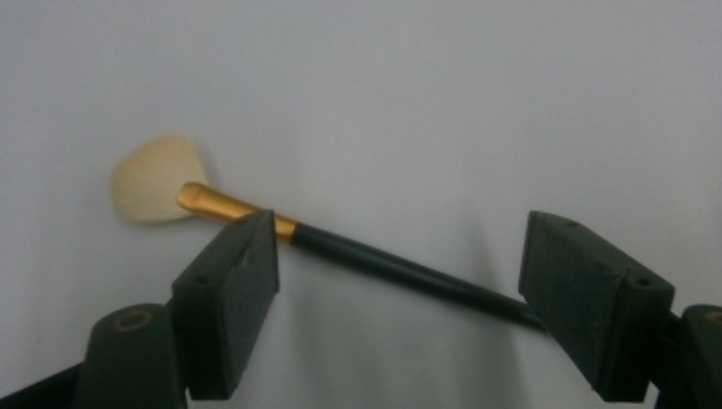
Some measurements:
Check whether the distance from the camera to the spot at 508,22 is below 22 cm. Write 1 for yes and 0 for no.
1

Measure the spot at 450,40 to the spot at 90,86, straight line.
Roughly 12.9 cm

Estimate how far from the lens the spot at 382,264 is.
Roughly 11.7 cm

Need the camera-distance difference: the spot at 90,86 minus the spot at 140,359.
Roughly 8.1 cm

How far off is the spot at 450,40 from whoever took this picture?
Roughly 14.9 cm

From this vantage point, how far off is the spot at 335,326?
Roughly 11.7 cm

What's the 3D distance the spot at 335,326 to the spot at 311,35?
Roughly 10.3 cm

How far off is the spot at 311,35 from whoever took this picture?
Roughly 14.6 cm

